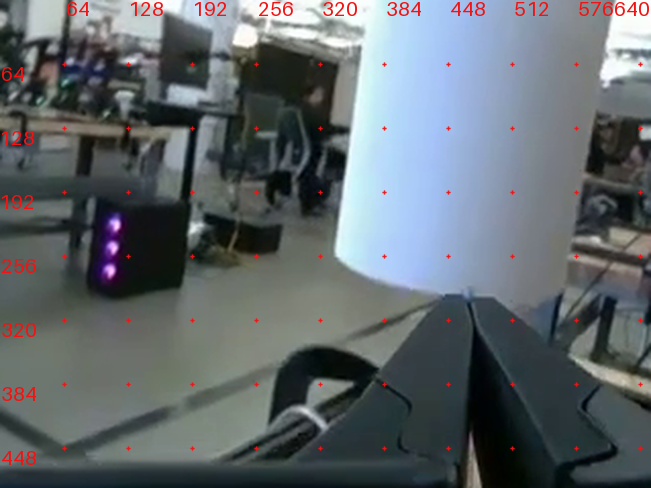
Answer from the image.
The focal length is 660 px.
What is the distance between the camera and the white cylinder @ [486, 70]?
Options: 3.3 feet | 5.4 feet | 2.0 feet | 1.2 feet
1.2 feet
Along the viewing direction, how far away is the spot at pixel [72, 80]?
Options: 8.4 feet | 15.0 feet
15.0 feet
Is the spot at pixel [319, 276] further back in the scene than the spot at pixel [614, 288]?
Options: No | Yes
Yes
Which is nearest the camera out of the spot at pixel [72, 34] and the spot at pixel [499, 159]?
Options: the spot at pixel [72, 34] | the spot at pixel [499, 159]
the spot at pixel [499, 159]
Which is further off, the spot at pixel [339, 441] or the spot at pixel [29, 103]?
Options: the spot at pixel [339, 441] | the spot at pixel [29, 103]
the spot at pixel [29, 103]
